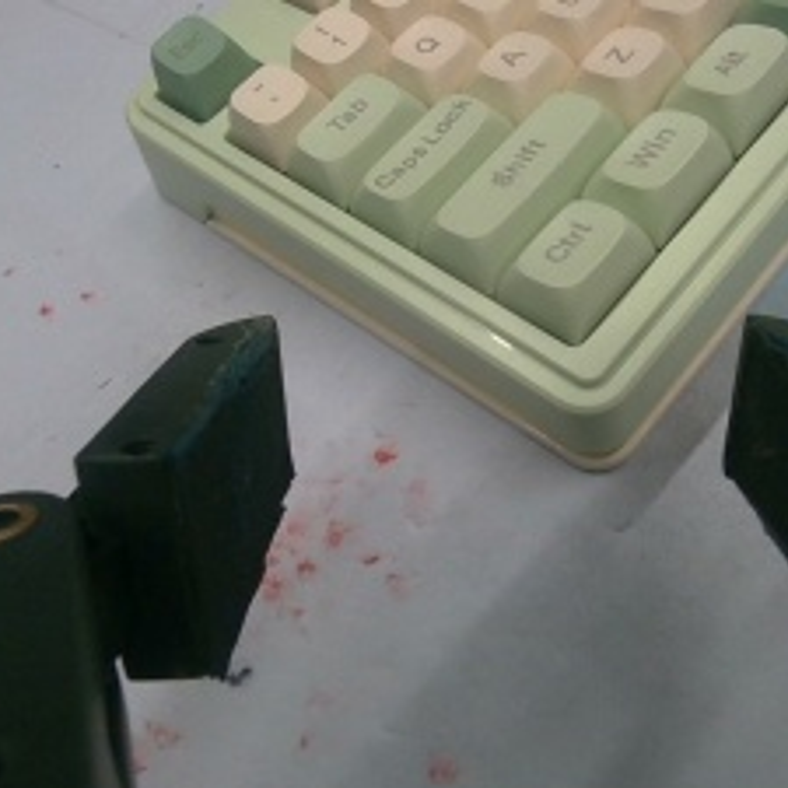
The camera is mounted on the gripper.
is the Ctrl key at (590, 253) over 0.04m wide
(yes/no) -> No.
